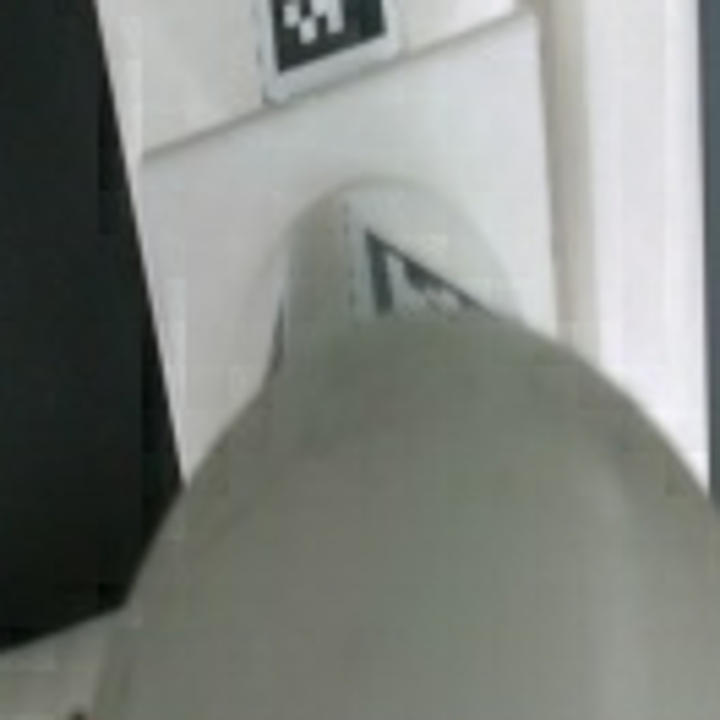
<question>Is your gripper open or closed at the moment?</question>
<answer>I can't tell from this view whether my gripper is open or closed.</answer>
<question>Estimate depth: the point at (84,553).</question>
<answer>Looks like 195 mm.</answer>
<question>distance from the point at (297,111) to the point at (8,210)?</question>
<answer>About 90 mm.</answer>
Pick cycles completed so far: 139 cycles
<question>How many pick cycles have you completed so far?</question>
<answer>I have completed 139 pick cycles so far.</answer>
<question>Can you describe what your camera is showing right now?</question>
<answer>A large, smooth grey-green rounded shape fills the lower part of the view, in front of white surfaces with black-and-white square-patterned markers and a dark area on the left.</answer>
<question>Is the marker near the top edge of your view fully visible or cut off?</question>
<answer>Cut off by the top edge</answer>
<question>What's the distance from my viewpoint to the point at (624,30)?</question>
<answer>Maybe 152 mm.</answer>
